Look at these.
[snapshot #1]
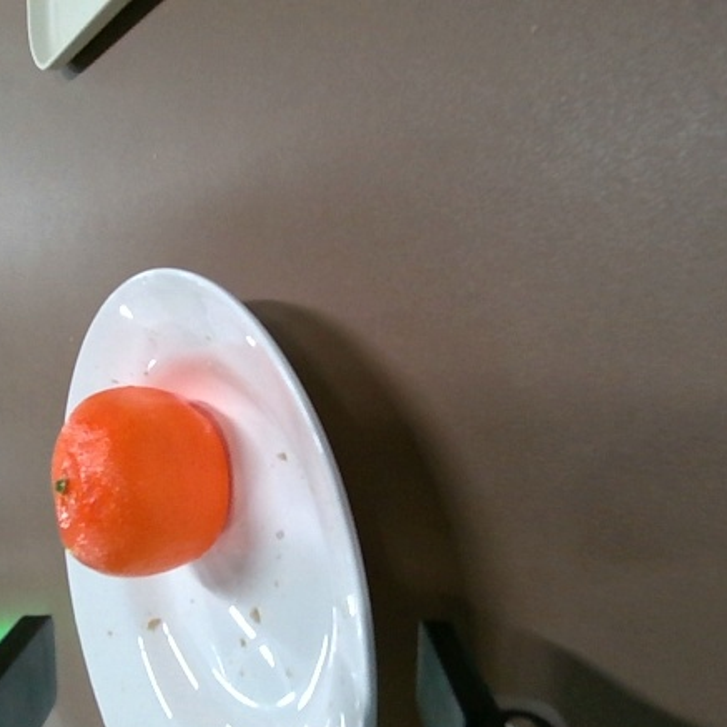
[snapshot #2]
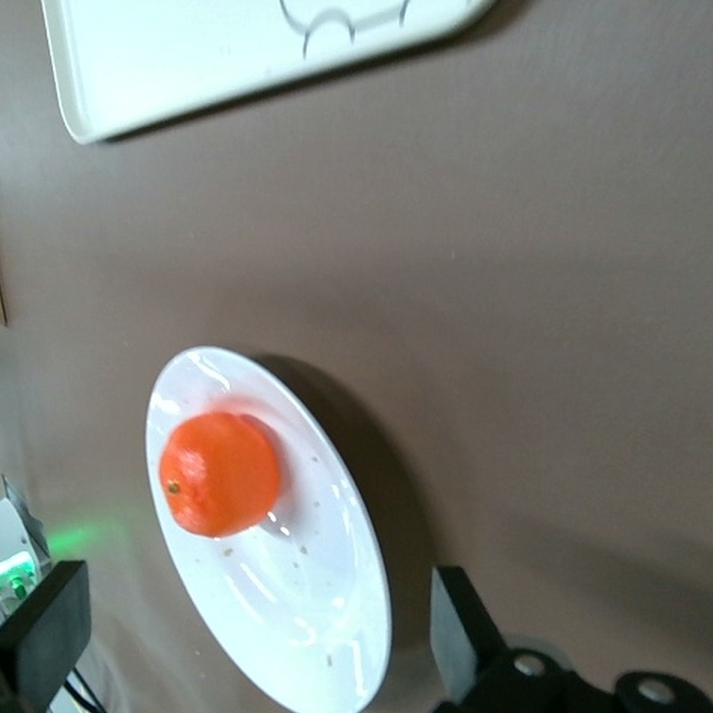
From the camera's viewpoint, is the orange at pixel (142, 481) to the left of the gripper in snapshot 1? Yes
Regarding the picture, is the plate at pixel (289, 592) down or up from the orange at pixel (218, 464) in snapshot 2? down
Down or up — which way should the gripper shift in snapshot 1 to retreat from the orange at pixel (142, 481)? down
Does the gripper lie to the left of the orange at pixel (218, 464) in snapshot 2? No
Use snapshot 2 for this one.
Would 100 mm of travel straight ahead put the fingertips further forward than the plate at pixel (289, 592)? No
